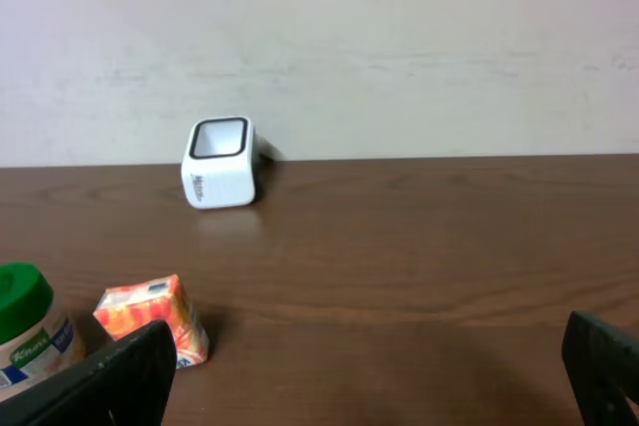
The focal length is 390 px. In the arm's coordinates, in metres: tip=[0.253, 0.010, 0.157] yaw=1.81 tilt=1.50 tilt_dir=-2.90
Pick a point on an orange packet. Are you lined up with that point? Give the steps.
Orange packet: at (139, 303)
Where the gripper would land if lowered vertically: below the picture
Offset right in the picture ≈ -0.157 m
Offset up in the picture ≈ 0.126 m
Picture right, in the arm's axes = (cos(yaw), sin(yaw)) = (cos(1.81), sin(1.81)) = (-0.237, 0.972)
Picture up, in the arm's axes = (-sin(yaw), cos(yaw)) = (-0.972, -0.237)
Move = offset right × picture right + offset up × picture up = -0.157 × (-0.237, 0.972) + 0.126 × (-0.972, -0.237) = (-0.085, -0.182) m
Goal = tip + move = (0.253, 0.010) + (-0.085, -0.182) = (0.168, -0.172) m
Length of the move = √((-0.085)² + (-0.182)²) = 0.201 m
Lined up (within 0.02 m)? 0.201 ≥ 0.02, so no
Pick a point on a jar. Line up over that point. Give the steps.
Jar: at (37, 348)
Where the gripper would land if lowered vertically: below the picture
Offset right in the picture ≈ -0.233 m
Offset up in the picture ≈ 0.116 m
Picture right, in the arm's axes = (cos(yaw), sin(yaw)) = (cos(1.81), sin(1.81)) = (-0.237, 0.972)
Picture up, in the arm's axes = (-sin(yaw), cos(yaw)) = (-0.972, -0.237)
Move = offset right × picture right + offset up × picture up = -0.233 × (-0.237, 0.972) + 0.116 × (-0.972, -0.237) = (-0.058, -0.254) m
Goal = tip + move = (0.253, 0.010) + (-0.058, -0.254) = (0.195, -0.244) m
Length of the move = √((-0.058)² + (-0.254)²) = 0.261 m
Lined up before moving (within 0.02 m)? 0.261 ≥ 0.02, so no
